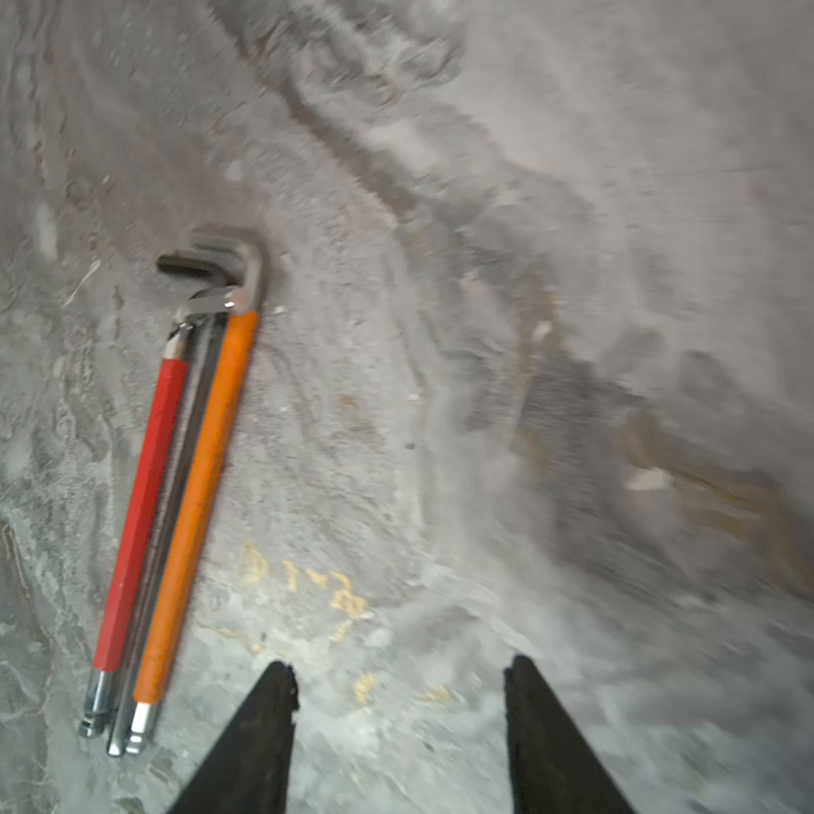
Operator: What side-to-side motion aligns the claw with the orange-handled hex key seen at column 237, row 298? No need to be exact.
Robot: For the orange-handled hex key seen at column 237, row 298: 66 mm left.
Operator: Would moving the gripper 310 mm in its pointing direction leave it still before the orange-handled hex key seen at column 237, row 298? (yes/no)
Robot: No
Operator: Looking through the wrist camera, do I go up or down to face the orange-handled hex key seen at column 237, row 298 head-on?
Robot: Move up in the image.
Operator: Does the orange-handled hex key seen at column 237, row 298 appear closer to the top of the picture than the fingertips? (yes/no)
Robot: Yes.
